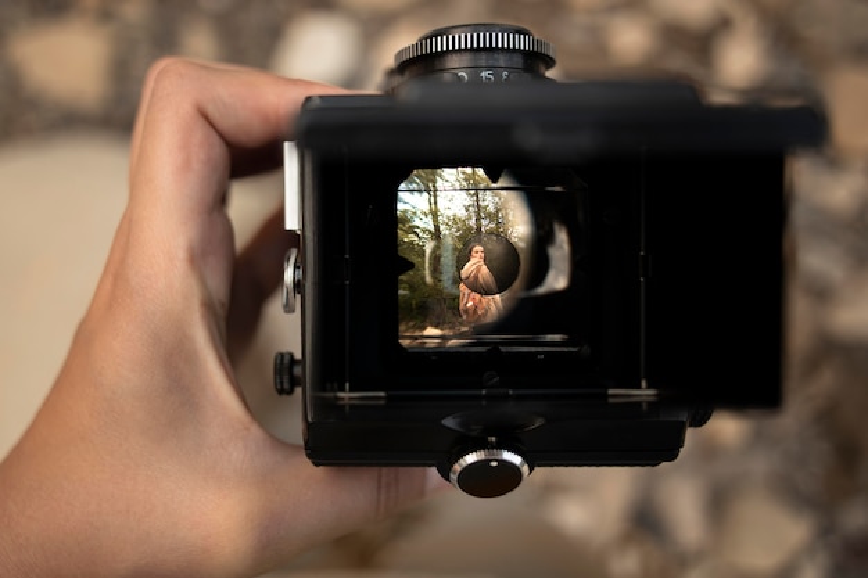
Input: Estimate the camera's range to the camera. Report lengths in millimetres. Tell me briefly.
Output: The camera lies at roughly 310 millimetres from the camera.
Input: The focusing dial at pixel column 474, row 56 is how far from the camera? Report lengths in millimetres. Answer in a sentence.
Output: Looking through the camera, the focusing dial at pixel column 474, row 56 is about 311 millimetres away.
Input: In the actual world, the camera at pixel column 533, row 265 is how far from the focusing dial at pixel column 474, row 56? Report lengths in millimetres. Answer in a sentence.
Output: The camera at pixel column 533, row 265 and the focusing dial at pixel column 474, row 56 sit about 52 millimetres from each other.
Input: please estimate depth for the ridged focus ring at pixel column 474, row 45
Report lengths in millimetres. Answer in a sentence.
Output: The camera is separated from the ridged focus ring at pixel column 474, row 45 by 311 millimetres.
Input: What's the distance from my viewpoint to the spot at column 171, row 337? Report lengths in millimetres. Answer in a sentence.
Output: The distance from the camera to the spot at column 171, row 337 comes out to 335 millimetres.
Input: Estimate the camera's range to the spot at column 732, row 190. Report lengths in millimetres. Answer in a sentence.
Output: The spot at column 732, row 190 lies at roughly 309 millimetres from the camera.
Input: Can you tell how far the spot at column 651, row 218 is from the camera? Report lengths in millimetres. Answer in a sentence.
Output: From the viewpoint of this photo, the spot at column 651, row 218 is 305 millimetres away.
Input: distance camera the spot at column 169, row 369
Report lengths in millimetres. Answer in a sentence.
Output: The camera sees the spot at column 169, row 369 at a depth of 332 millimetres.
